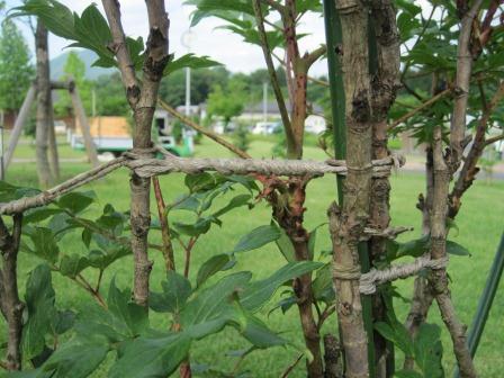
Find the true width of the tree branch at (204, 131). Use a full sentence.
The true width of the tree branch at (204, 131) is 7 millimeters.

Is the rope wrapping at (397, 272) small enough across to fit a 25 millimeters opening?
Yes

i need the depth for the rope wrapping at (397, 272)
Use a full sentence.
The camera depth at the rope wrapping at (397, 272) is 948 millimeters.

